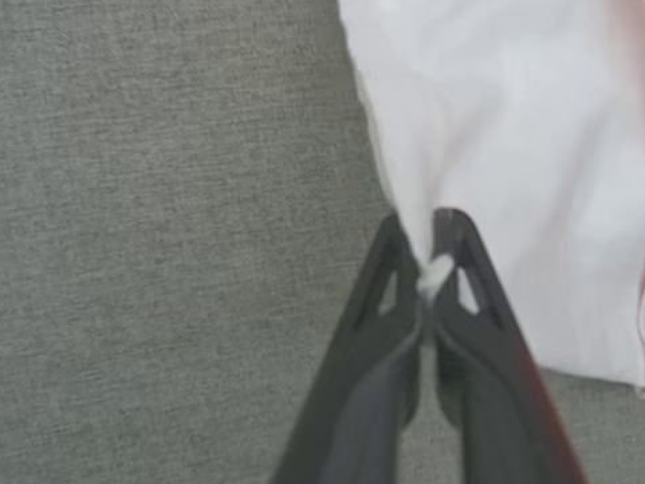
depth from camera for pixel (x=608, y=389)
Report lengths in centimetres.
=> 18.7 centimetres
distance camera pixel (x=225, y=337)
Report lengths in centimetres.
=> 17.2 centimetres
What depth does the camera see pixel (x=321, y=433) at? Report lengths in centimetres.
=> 6.9 centimetres
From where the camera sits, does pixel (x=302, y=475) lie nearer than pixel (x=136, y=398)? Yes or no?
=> yes
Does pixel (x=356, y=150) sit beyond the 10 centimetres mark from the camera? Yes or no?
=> yes
